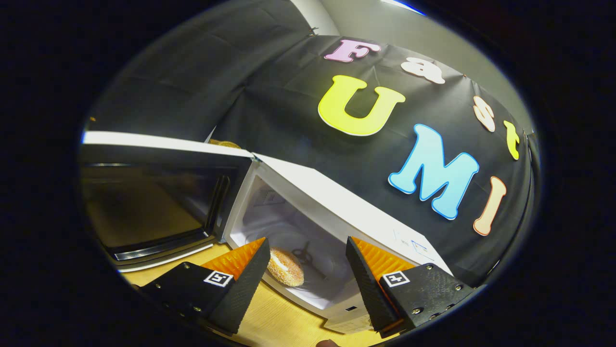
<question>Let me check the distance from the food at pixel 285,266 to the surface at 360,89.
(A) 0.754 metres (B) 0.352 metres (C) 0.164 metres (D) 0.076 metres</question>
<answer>A</answer>
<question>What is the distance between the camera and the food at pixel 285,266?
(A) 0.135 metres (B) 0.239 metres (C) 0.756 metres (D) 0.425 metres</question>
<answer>B</answer>
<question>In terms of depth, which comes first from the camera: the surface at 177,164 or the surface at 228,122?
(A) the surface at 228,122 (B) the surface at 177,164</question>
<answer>B</answer>
